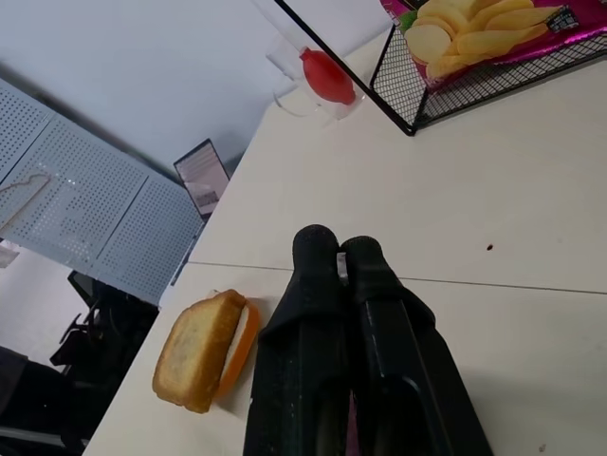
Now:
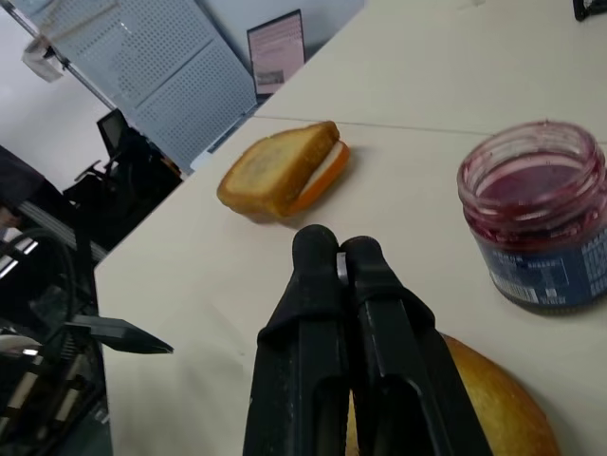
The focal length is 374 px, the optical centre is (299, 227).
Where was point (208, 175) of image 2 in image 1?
[158, 340]
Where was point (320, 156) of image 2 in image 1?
[230, 330]
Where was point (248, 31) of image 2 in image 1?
[175, 164]
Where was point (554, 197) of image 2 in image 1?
out of view
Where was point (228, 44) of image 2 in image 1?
[163, 174]
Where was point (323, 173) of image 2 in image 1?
[236, 349]
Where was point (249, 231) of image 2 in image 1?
[194, 416]
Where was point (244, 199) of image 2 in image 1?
[172, 397]
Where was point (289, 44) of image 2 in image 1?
[210, 168]
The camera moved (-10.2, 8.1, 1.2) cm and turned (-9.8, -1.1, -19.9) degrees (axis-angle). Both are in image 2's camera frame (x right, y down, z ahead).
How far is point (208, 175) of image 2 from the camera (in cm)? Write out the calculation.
Same point in image 1: (158, 340)
Lens distortion: small
Corrected for the turn = (158, 340) rotated by (9.8, 1.1, 19.9) degrees = (151, 223)
Parallax in x = 151 - 208 = -57 px
Pixels from centre = 151 - 299 = -148 px
Depth = (focal length * move right - pixels from centre * move ahead) / parallax = (374 * (-10.2) - (-148) * 1.2) / (-57) = (-3814.8 - (-177.6)) / (-57) = -3637.2 / (-57) = 63.8 cm
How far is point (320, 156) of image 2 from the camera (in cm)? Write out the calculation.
Same point in image 1: (230, 330)
Lens distortion: small
Corrected for the turn = (230, 330) rotated by (9.8, 1.1, 19.9) degrees = (220, 237)
Parallax in x = 220 - 320 = -100 px
Pixels from centre = 220 - 299 = -79 px
Depth = (focal length * move right - pixels from centre * move ahead) / parallax = (374 * (-10.2) - (-79) * 1.2) / (-100) = (-3814.8 - (-94.8)) / (-100) = -3720 / (-100) = 37.2 cm
